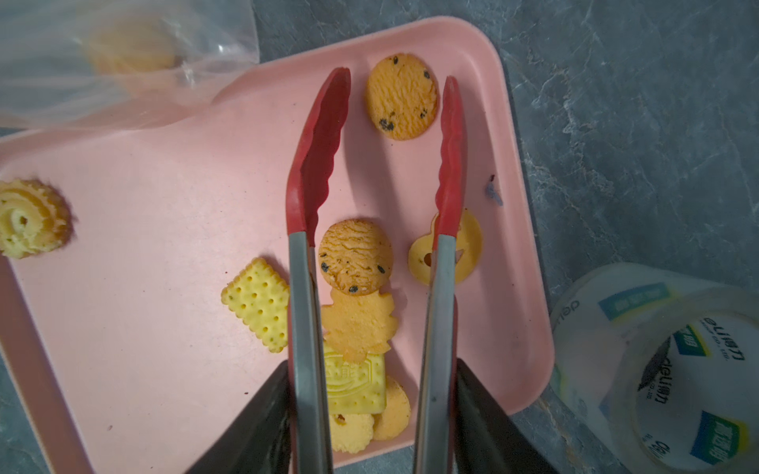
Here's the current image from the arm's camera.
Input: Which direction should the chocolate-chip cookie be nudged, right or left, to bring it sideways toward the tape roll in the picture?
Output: Right
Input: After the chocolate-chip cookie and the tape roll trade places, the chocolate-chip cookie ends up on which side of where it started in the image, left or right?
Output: Right
